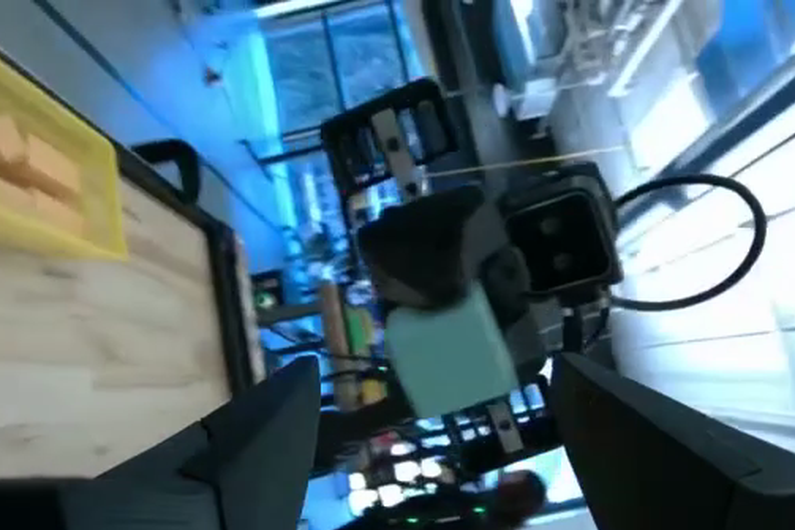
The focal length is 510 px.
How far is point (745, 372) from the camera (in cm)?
309.1
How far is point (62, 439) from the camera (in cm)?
40.4
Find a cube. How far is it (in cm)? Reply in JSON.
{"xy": [448, 359], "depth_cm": 16.2}
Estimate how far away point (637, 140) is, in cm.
388.4
